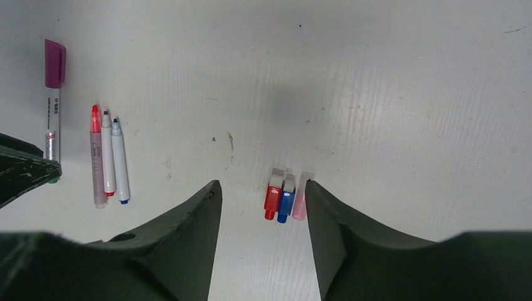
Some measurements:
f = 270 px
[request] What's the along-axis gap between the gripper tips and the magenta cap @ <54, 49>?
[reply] Looks like 143 mm.
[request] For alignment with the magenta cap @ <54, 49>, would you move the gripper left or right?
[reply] Going by the photo, left.
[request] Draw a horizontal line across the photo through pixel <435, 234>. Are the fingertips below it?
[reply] No.
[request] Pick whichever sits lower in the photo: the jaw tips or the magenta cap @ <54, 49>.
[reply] In the photo, the jaw tips appear lower than the magenta cap @ <54, 49>.
